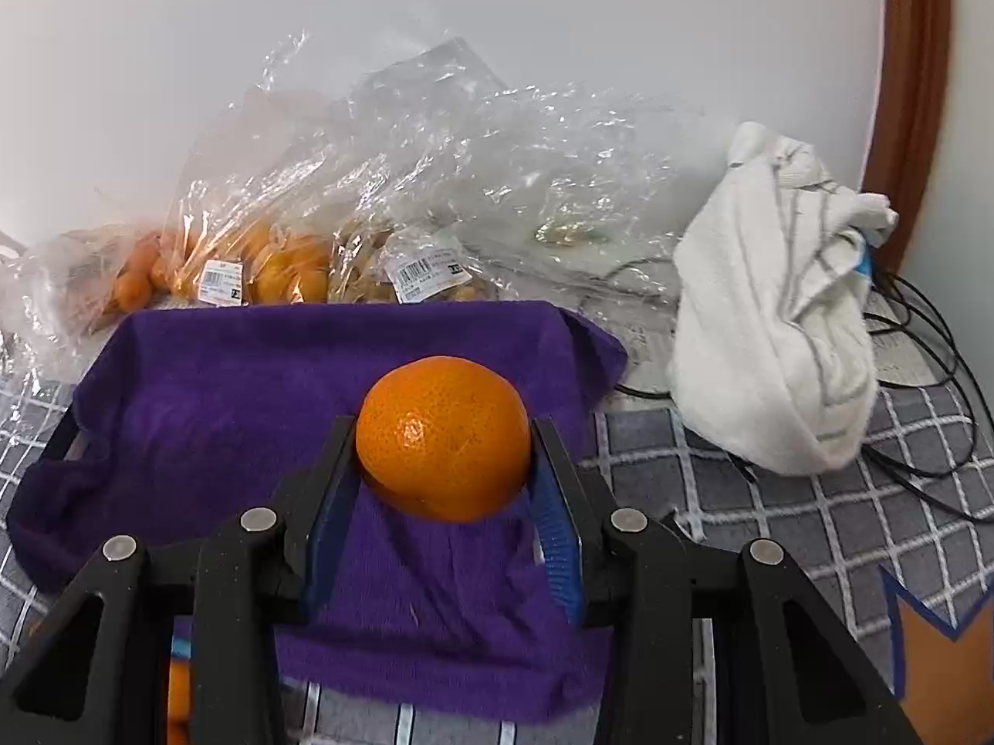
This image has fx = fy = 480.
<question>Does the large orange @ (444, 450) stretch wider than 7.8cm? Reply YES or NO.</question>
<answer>NO</answer>
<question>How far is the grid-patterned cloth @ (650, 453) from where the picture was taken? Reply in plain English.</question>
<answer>The distance between the lens and the grid-patterned cloth @ (650, 453) is 22.3cm.</answer>
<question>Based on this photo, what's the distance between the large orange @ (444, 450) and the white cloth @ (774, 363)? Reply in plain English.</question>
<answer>The Euclidean distance from the large orange @ (444, 450) to the white cloth @ (774, 363) measures 17.3cm.</answer>
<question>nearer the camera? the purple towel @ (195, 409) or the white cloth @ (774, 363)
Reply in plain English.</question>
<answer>Between the purple towel @ (195, 409) and the white cloth @ (774, 363), the lens is nearest to the white cloth.</answer>
